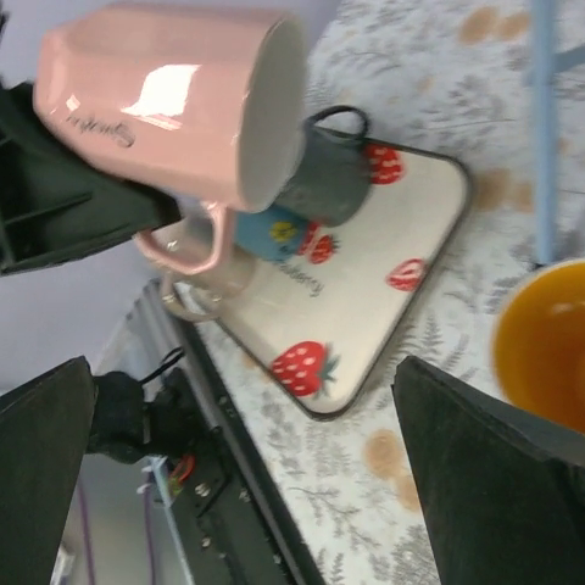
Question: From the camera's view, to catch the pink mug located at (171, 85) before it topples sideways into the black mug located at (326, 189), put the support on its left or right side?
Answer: Right

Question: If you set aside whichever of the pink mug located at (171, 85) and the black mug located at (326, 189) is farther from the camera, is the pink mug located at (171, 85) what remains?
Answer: Yes

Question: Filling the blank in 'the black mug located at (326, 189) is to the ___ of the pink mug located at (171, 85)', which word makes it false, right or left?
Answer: Left

